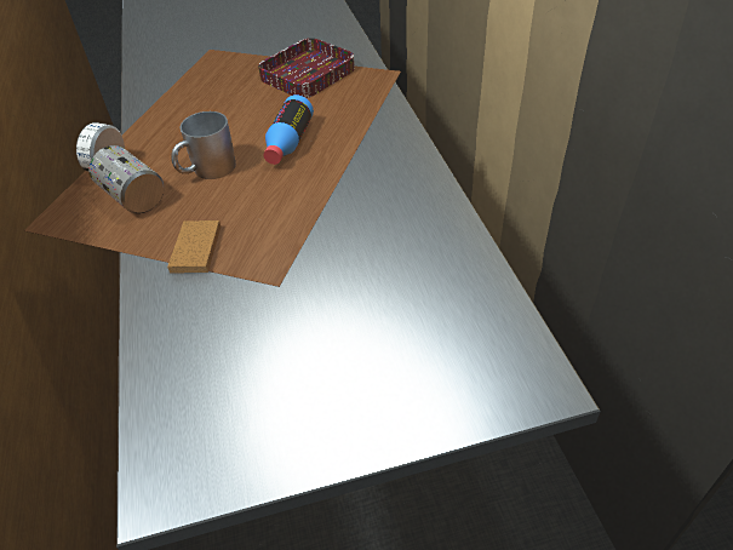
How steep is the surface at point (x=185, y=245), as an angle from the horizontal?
0 deg
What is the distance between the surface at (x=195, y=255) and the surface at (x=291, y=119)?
31.3 centimeters
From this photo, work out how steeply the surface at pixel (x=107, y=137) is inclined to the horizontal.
89 deg
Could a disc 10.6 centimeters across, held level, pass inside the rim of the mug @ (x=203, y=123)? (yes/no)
no
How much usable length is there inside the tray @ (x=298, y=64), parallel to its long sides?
15.2 centimeters
